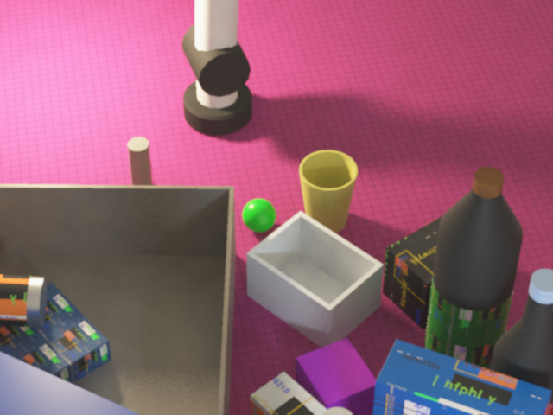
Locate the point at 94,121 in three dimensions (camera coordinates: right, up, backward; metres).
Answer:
(-0.253, 0.120, -1.924)

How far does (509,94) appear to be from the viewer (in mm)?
1965

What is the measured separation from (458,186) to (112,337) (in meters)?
0.508

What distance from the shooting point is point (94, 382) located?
1599 millimetres

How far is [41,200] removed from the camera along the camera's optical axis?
167.5 cm

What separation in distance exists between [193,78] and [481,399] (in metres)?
0.826

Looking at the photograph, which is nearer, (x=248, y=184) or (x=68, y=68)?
(x=248, y=184)

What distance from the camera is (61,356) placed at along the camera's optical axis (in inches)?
62.29

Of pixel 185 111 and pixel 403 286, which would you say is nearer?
pixel 403 286

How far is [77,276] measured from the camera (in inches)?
67.56

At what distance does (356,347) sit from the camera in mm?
1640

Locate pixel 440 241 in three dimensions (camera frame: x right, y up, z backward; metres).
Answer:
(0.172, -0.036, -1.451)

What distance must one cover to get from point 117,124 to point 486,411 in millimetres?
801

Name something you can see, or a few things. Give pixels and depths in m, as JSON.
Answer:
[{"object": "cylinder", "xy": [140, 162], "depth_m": 1.783}, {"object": "bottle", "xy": [474, 272], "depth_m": 1.435}]

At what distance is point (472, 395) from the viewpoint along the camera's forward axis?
1325mm

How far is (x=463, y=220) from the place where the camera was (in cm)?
142.0

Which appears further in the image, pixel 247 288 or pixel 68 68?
pixel 68 68

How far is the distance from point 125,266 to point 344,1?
626 mm
